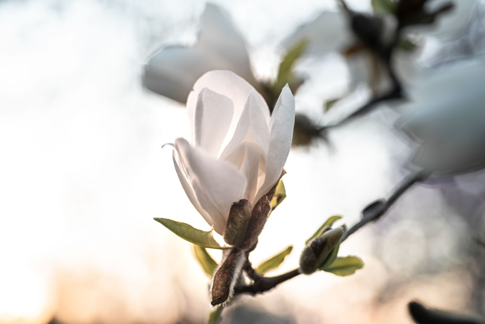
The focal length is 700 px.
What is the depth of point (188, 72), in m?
0.365
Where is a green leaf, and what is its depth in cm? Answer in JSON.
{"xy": [191, 234], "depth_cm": 27.0}
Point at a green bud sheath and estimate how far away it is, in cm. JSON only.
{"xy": [319, 250], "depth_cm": 27.7}
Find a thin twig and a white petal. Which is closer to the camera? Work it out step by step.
Thin twig: at (385, 203), depth ≈ 31.7 cm
White petal: at (199, 58), depth ≈ 37.5 cm
Comparison: 31.7 < 37.5
Closer to the camera: thin twig
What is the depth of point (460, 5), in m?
0.413
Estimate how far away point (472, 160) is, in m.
0.260
